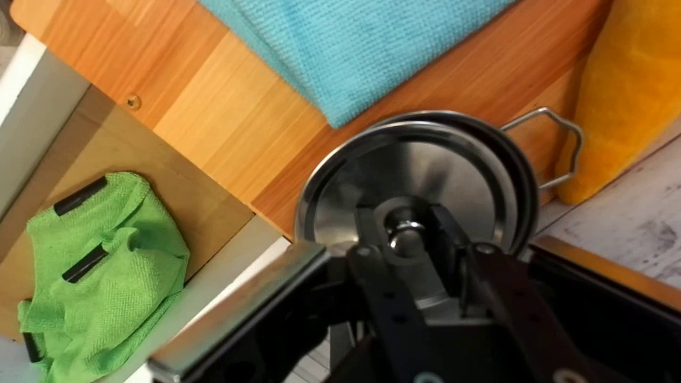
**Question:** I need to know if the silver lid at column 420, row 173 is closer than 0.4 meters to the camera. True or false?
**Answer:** true

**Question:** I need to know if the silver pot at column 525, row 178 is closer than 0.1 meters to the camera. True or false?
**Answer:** false

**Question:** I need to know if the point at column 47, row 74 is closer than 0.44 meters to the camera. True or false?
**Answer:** true

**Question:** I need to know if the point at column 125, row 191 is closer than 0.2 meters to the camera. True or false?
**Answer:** false

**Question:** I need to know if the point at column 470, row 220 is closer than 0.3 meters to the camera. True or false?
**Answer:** true

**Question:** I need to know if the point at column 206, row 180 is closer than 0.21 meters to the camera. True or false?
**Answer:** false

